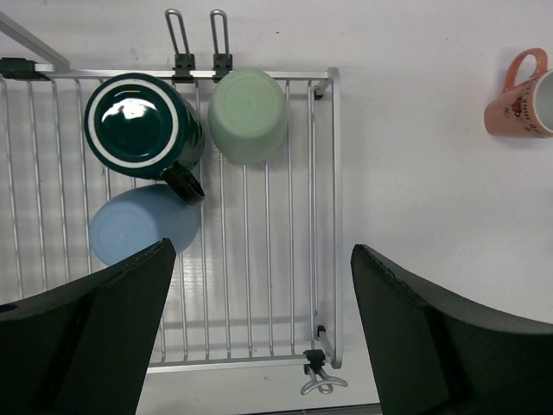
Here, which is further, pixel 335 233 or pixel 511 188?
pixel 511 188

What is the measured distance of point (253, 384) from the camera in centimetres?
42.6

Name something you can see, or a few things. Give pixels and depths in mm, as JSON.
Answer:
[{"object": "dark green mug", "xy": [138, 119], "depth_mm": 263}, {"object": "pale green cup", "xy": [249, 115], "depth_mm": 250}, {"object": "blue cup", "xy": [143, 236], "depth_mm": 249}]

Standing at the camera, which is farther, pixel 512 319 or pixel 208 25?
pixel 208 25

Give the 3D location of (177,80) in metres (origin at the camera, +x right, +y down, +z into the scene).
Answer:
(-0.095, -0.126, 0.328)

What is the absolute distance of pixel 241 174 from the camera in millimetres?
405

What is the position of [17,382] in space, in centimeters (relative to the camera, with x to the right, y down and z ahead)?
(-4.7, 3.2, 6.2)

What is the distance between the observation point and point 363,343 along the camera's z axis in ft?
1.43

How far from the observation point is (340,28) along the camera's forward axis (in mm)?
404

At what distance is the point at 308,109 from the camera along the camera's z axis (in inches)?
16.01

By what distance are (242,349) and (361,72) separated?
1.222ft

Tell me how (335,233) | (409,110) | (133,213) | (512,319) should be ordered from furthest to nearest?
(409,110), (335,233), (133,213), (512,319)

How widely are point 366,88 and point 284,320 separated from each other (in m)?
0.30

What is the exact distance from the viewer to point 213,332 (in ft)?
1.36

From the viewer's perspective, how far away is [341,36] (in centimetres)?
40.5

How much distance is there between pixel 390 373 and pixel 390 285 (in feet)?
0.09

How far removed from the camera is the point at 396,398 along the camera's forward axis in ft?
0.32

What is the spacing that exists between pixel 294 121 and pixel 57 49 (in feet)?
0.91
